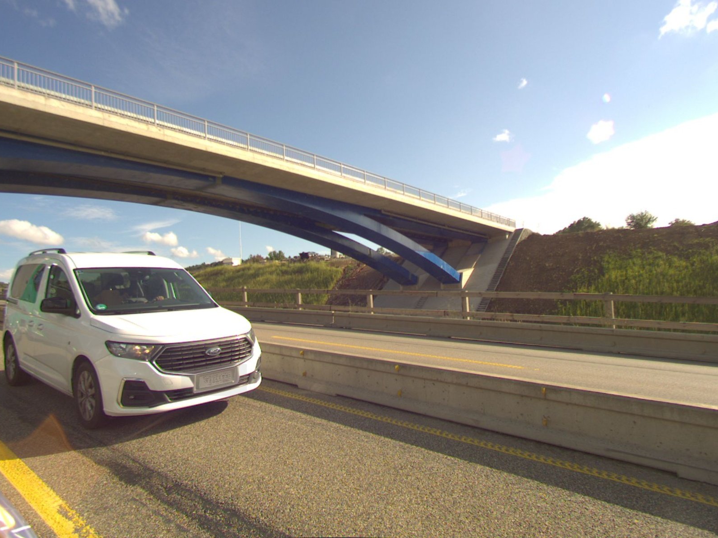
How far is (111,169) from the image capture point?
19.6m

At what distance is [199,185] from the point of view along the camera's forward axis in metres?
23.8

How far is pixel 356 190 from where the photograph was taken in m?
29.4

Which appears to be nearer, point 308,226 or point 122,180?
point 122,180

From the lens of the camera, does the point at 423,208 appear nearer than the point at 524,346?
No

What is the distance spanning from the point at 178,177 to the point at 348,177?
35.9 feet

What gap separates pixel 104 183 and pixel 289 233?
15.1m

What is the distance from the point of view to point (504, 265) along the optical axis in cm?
4727

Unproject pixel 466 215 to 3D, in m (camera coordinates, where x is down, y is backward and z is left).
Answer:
(-4.90, -42.67, -10.06)

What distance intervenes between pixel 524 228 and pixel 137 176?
1702 inches

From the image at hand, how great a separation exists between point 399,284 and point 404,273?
9.73ft

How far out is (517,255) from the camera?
47964 millimetres

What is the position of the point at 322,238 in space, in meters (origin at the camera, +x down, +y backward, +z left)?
(-2.50, -38.02, 3.15)

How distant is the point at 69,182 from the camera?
2260 centimetres

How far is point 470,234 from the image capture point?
48.4 metres

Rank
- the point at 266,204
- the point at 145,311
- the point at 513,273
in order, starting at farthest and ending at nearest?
the point at 513,273
the point at 266,204
the point at 145,311

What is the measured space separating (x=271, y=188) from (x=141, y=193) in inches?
296

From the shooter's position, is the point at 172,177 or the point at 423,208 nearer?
the point at 172,177

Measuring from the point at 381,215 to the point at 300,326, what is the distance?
71.2ft

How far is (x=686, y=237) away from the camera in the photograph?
40901mm

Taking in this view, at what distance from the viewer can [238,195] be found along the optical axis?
26157mm

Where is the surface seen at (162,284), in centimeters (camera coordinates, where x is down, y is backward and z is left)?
(22, -661, 296)

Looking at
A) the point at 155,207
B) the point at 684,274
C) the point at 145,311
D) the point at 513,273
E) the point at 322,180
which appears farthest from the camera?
the point at 513,273
